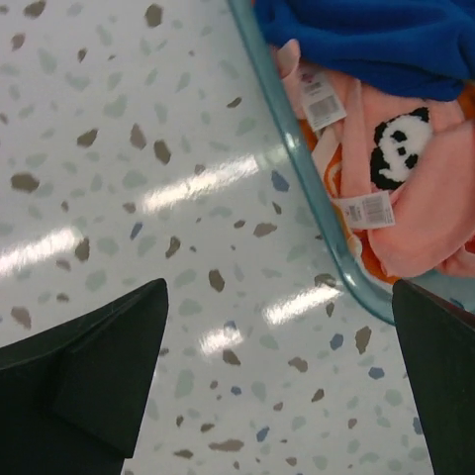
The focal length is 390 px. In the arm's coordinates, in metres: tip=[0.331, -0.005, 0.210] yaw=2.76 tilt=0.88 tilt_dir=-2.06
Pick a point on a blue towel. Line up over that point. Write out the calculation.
Blue towel: at (415, 48)
Going straight down, the gripper lands at: (251, 262)
Offset right in the picture ≈ 0.099 m
Offset up in the picture ≈ 0.142 m
Picture right, in the arm's axes = (cos(yaw), sin(yaw)) = (cos(2.76), sin(2.76)) = (-0.928, 0.372)
Picture up, in the arm's axes = (-sin(yaw), cos(yaw)) = (-0.372, -0.928)
Move = offset right * picture right + offset up * picture up = 0.099 * (-0.928, 0.372) + 0.142 * (-0.372, -0.928) = (-0.145, -0.095) m
Target = tip + move = (0.331, -0.005) + (-0.145, -0.095) = (0.186, -0.100) m
Length of the move = sqrt((-0.145)^2 + (-0.095)^2) = 0.173 m
Lined up before moving (within 0.02 m)? 0.173 >= 0.02, so no
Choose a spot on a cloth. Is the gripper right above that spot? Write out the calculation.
Cloth: at (463, 227)
Going straight down, the gripper lands at: (251, 262)
Offset right in the picture ≈ 0.169 m
Offset up in the picture ≈ 0.031 m
Picture right, in the arm's axes = (cos(yaw), sin(yaw)) = (cos(2.76), sin(2.76)) = (-0.928, 0.372)
Picture up, in the arm's axes = (-sin(yaw), cos(yaw)) = (-0.372, -0.928)
Move = offset right * picture right + offset up * picture up = 0.169 * (-0.928, 0.372) + 0.031 * (-0.372, -0.928) = (-0.168, 0.034) m
Target = tip + move = (0.331, -0.005) + (-0.168, 0.034) = (0.163, 0.029) m
Length of the move = sqrt((-0.168)^2 + 0.034^2) = 0.171 m
Lined up (within 0.02 m)? 0.171 >= 0.02, so no
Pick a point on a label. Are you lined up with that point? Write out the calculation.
Label: at (322, 106)
Going straight down, the gripper lands at: (251, 262)
Offset right in the picture ≈ 0.053 m
Offset up in the picture ≈ 0.124 m
Picture right, in the arm's axes = (cos(yaw), sin(yaw)) = (cos(2.76), sin(2.76)) = (-0.928, 0.372)
Picture up, in the arm's axes = (-sin(yaw), cos(yaw)) = (-0.372, -0.928)
Move = offset right * picture right + offset up * picture up = 0.053 * (-0.928, 0.372) + 0.124 * (-0.372, -0.928) = (-0.095, -0.095) m
Target = tip + move = (0.331, -0.005) + (-0.095, -0.095) = (0.236, -0.100) m
Length of the move = sqrt((-0.095)^2 + (-0.095)^2) = 0.134 m
Lined up (within 0.02 m)? 0.134 >= 0.02, so no
